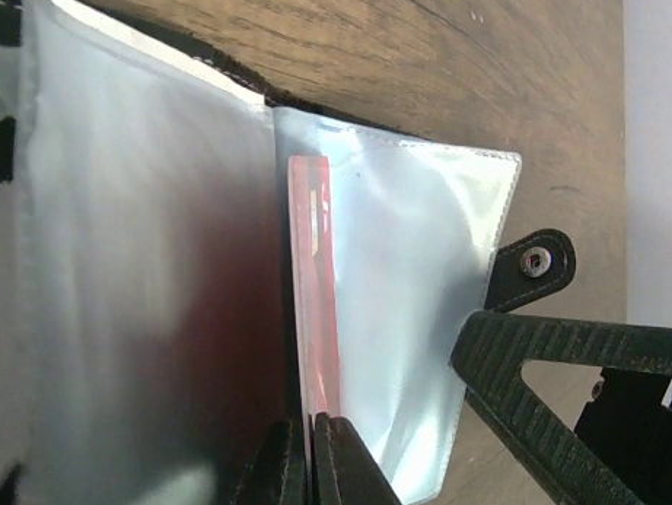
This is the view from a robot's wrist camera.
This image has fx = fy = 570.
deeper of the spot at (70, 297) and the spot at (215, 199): the spot at (215, 199)
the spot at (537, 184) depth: 0.284 m
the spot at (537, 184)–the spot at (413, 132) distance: 0.131 m
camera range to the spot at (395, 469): 0.153 m
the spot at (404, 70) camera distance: 0.172 m
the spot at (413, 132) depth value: 0.176 m
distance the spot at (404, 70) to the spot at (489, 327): 0.082 m
